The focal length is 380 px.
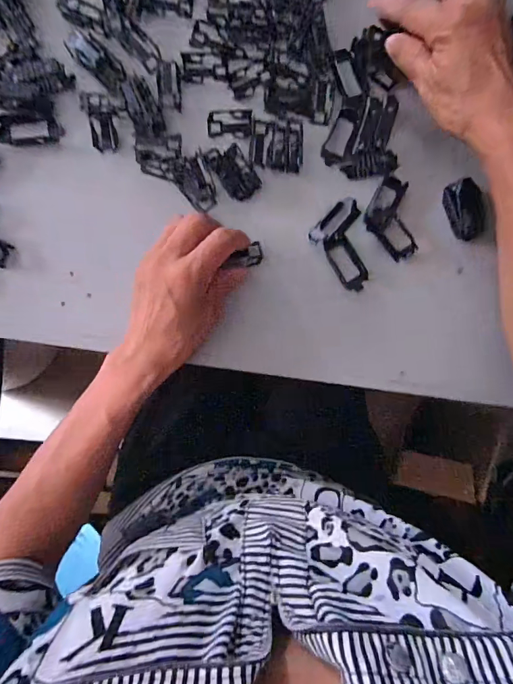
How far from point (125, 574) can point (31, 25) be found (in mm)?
422

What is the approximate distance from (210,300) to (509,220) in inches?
9.07

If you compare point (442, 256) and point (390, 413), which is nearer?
point (442, 256)

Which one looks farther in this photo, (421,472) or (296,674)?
(421,472)

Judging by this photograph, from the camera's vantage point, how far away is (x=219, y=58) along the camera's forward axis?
32.6 centimetres

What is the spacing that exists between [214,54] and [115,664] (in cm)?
42.6

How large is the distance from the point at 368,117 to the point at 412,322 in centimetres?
18.1

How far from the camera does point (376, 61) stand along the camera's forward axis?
32.5 cm

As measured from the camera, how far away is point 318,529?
256 mm

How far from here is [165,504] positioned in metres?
0.404

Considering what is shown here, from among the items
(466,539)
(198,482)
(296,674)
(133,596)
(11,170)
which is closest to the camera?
(296,674)

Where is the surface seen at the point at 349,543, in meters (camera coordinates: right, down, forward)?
(0.058, 0.125, 0.235)

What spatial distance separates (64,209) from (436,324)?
34.4 centimetres

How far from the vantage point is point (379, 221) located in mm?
339

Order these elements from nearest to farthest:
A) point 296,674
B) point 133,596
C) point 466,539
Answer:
point 296,674 → point 133,596 → point 466,539

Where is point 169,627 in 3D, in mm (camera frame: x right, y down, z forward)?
(-45, 147, 195)

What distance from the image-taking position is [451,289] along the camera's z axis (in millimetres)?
343

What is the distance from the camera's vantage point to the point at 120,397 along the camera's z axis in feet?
0.956

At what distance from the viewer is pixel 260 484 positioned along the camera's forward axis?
0.384m

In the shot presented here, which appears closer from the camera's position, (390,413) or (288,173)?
(288,173)

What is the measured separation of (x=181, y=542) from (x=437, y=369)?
257mm

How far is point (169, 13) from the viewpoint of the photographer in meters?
0.322

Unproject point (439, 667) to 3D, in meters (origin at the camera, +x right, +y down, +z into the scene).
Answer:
(0.082, 0.145, 0.169)
